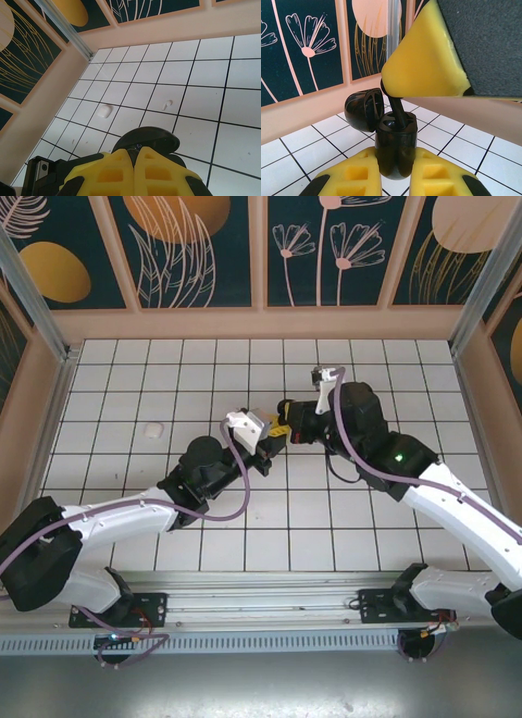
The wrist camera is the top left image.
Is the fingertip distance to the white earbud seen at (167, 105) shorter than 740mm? yes
